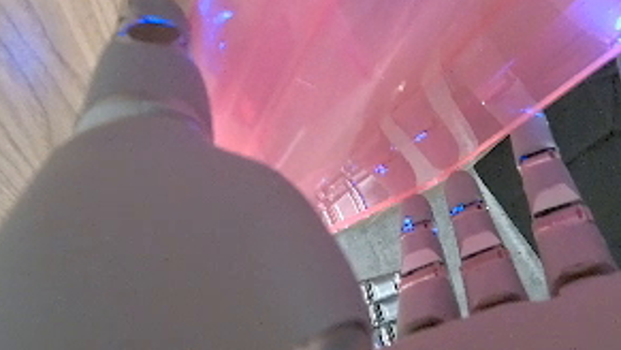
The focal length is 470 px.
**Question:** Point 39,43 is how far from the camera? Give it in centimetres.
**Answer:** Around 21.4 centimetres

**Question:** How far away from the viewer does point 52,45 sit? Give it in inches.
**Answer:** Around 8.6 inches

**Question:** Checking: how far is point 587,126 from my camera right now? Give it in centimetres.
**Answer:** Around 69.2 centimetres

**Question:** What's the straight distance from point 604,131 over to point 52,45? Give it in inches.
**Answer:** Around 28.3 inches

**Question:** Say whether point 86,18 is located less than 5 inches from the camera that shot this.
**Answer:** No

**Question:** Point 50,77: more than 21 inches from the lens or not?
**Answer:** No

